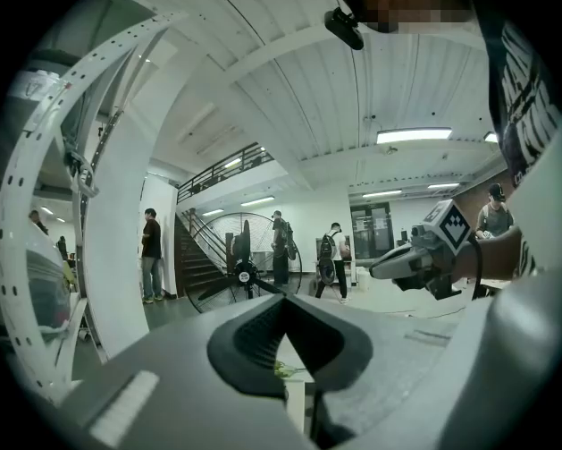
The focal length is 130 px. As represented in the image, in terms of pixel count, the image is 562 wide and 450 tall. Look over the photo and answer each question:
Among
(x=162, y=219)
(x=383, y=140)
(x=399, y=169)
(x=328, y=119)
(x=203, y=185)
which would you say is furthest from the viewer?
(x=203, y=185)

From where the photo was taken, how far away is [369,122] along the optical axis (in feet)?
4.823

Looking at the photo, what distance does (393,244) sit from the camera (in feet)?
14.337

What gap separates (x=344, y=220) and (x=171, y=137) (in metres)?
7.067

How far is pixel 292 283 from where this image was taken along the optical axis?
9.883 feet

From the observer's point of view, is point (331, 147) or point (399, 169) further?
point (399, 169)

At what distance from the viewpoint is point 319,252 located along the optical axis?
341.2 cm

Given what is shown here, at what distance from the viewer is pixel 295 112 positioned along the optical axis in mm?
1444

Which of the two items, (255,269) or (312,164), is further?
(312,164)

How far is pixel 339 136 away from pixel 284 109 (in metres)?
1.016

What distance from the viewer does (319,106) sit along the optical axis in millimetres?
1336

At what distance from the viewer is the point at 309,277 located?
10.960 feet

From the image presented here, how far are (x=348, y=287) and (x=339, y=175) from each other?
9.159ft

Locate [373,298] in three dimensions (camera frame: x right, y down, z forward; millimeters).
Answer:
(1771, 1410, 2099)

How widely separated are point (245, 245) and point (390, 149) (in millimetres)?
2450

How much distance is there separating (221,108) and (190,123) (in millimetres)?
4537

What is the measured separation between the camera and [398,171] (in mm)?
2774

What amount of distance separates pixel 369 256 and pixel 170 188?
6640mm

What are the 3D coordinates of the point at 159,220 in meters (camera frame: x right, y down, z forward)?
(-2.348, -0.096, 2.099)

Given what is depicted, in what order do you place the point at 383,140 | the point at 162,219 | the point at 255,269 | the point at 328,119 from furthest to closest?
1. the point at 162,219
2. the point at 328,119
3. the point at 383,140
4. the point at 255,269

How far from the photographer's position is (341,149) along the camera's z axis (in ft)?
7.224

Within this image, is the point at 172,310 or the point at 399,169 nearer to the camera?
the point at 172,310

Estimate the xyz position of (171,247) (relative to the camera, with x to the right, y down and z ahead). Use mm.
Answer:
(-1870, 376, 1935)
